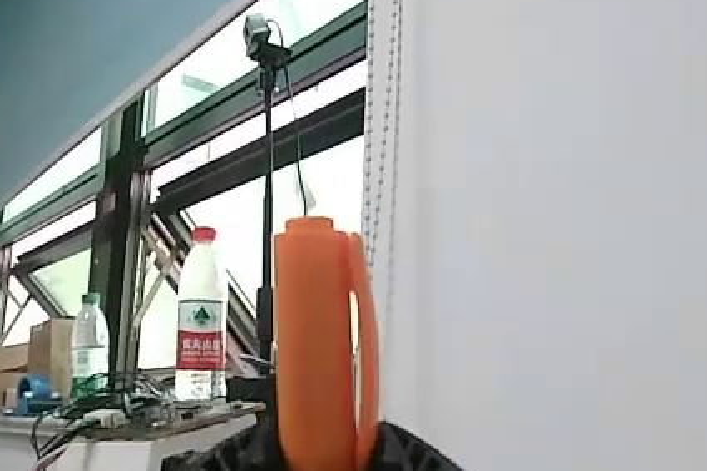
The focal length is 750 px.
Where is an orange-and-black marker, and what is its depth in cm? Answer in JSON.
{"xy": [320, 268], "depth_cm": 11.6}
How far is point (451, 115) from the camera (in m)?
0.657
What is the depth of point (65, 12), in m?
1.571
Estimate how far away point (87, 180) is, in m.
1.810
